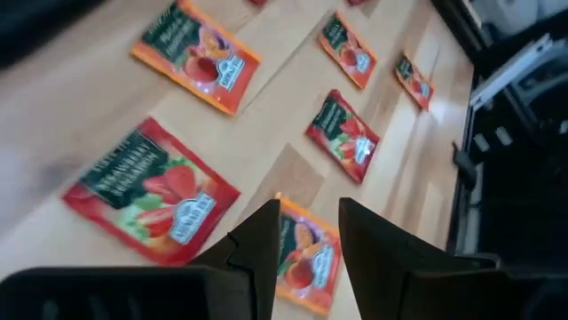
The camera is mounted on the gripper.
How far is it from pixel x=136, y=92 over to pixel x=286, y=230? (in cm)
About 13.4 cm
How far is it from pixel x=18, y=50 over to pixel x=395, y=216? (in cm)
About 30.8 cm
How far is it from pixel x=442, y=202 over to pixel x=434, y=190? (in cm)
About 2.0 cm
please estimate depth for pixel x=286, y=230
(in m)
About 0.210 m
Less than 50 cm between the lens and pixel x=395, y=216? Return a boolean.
True
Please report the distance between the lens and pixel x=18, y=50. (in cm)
About 14.5 cm
